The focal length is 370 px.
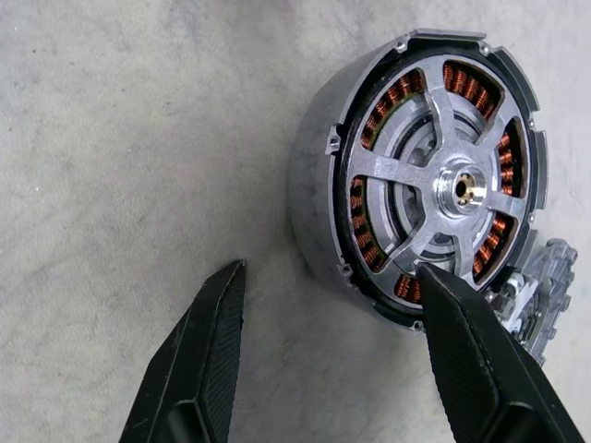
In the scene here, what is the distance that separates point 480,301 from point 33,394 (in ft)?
0.335

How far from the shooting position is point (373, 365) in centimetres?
13.3

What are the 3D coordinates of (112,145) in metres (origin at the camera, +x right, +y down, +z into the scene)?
(-0.043, -0.018, 0.088)

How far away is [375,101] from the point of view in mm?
91

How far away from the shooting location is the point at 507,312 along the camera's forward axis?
12.8 cm

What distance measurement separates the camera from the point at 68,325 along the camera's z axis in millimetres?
86

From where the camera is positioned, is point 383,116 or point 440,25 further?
point 440,25

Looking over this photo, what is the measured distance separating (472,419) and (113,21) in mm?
116

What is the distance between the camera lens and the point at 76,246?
0.085 m

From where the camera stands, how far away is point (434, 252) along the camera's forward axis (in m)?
0.108

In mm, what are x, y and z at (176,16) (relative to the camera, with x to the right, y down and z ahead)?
(-29, -52, 92)

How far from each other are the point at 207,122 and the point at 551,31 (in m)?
0.186

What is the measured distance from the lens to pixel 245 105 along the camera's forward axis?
4.04 inches

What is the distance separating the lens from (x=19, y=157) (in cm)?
8.0

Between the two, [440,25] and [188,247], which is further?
[440,25]

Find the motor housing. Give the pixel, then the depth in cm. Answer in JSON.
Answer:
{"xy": [420, 189], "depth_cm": 10.0}

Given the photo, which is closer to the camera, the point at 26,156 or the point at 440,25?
the point at 26,156

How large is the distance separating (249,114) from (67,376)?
8.0 centimetres
